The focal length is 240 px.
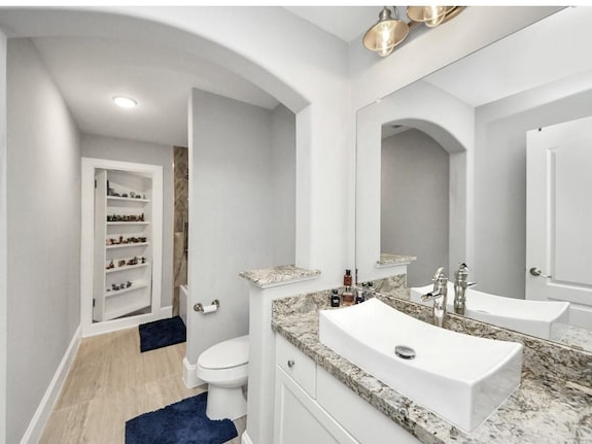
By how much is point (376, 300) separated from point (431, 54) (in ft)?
3.96

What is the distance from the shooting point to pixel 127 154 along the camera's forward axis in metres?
3.03

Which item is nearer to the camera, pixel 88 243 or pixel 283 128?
pixel 283 128

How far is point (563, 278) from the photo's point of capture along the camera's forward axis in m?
0.90

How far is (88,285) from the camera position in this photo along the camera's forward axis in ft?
9.20

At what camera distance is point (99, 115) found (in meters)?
2.37

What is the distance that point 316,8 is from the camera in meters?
1.30

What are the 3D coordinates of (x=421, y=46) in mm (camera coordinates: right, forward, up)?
(603, 1216, 850)

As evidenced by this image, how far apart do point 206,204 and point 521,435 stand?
200 centimetres

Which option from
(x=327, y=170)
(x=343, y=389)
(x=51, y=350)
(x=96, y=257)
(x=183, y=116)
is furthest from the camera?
(x=96, y=257)

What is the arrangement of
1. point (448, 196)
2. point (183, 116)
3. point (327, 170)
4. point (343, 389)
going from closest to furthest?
point (343, 389) → point (448, 196) → point (327, 170) → point (183, 116)

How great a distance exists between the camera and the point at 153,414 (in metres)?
1.66

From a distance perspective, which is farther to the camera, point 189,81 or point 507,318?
point 189,81

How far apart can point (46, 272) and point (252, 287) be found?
60.8 inches

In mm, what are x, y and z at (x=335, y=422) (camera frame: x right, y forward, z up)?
(134, 875, -712)

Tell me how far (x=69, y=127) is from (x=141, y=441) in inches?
105

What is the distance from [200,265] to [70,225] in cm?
150

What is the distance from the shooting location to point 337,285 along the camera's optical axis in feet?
5.05

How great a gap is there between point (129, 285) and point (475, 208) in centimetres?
406

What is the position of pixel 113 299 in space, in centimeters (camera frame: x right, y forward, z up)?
(-252, 325, -106)

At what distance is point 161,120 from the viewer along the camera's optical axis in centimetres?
252

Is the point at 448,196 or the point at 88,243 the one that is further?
the point at 88,243

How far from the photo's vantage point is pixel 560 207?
35.3 inches
